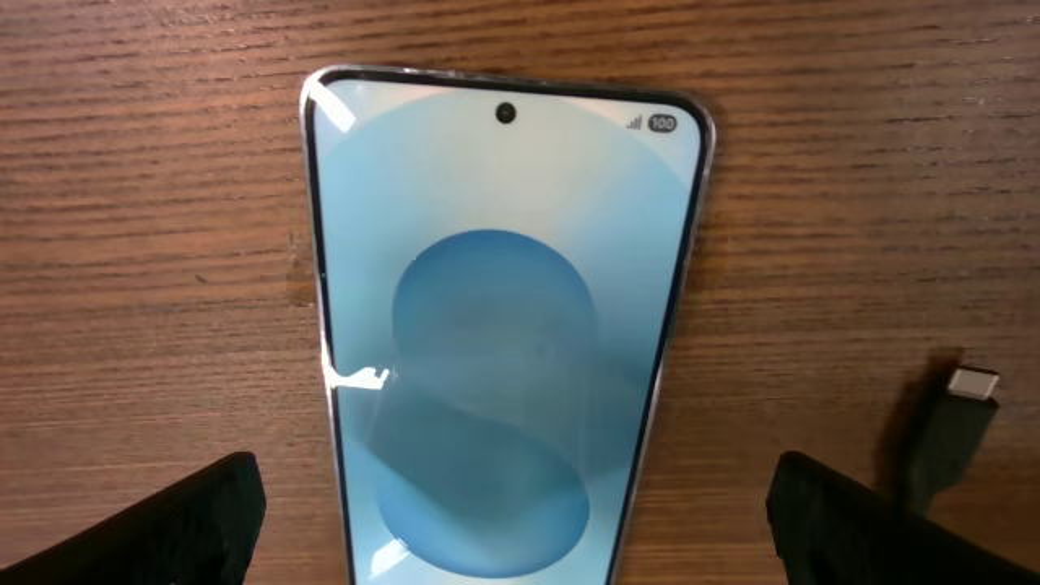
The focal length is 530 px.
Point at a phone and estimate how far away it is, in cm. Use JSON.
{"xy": [507, 189], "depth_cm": 10.1}
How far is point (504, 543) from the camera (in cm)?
13.8
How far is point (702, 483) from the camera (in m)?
0.133
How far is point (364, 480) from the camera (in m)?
0.133
